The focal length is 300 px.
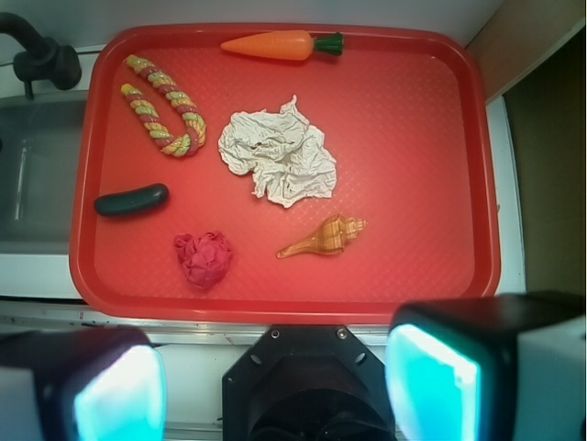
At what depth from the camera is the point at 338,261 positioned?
0.882 feet

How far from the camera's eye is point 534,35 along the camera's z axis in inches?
8.60

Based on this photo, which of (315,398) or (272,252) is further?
(272,252)

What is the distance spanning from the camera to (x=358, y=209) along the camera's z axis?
274 millimetres

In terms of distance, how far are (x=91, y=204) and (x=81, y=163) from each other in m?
0.040

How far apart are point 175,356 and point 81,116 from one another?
0.252 metres

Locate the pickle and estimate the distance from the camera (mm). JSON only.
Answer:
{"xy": [131, 199], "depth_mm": 257}

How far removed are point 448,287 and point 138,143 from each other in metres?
0.315

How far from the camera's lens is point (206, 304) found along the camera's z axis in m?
0.259

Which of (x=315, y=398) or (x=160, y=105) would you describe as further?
(x=160, y=105)

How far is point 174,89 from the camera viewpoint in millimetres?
280

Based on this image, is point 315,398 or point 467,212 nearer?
point 315,398

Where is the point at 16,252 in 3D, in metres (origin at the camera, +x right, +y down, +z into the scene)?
(-0.255, 0.027, 0.274)

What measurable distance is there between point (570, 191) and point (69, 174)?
0.456 m

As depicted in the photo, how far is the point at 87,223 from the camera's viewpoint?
0.868 feet

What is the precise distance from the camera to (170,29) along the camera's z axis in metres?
0.285

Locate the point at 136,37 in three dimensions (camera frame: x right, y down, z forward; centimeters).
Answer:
(-14.1, -18.5, 28.4)

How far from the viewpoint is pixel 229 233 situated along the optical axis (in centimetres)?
27.0
